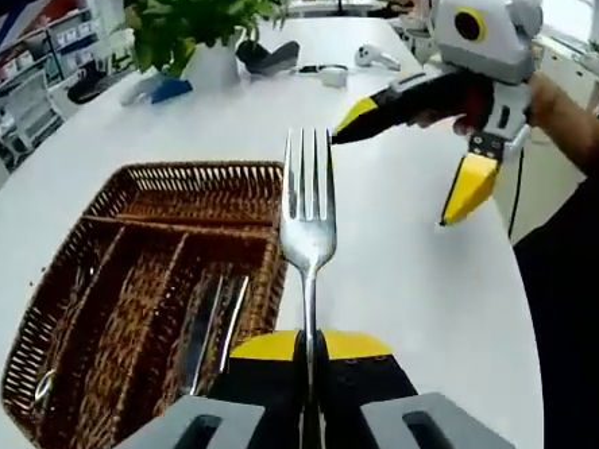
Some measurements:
Q: how far is the spot at 130,255 from the spot at 418,229 in real life
A: 17.5 in
B: 8.4 in
C: 25.4 in
D: 12.1 in
A: D: 12.1 in
Q: Compared with the spot at 109,317, is the spot at 517,324 closer to the camera?
A: Yes
B: No
A: A: Yes
Q: What's the 3D distance the spot at 283,394 to the spot at 516,344?
A: 9.3 in
B: 6.1 in
A: A: 9.3 in
Q: I'd like the distance from the camera to the spot at 150,228.
A: 9.9 in
B: 3.2 in
C: 5.7 in
D: 17.4 in
A: A: 9.9 in
Q: Please tell me the depth of the spot at 130,255 as seen from the camera.
A: 6.7 in
B: 10.5 in
C: 16.5 in
D: 4.2 in
A: B: 10.5 in
Q: Report the depth value at the spot at 283,394.
A: 4.3 in
B: 1.0 in
C: 1.6 in
D: 2.6 in
A: D: 2.6 in
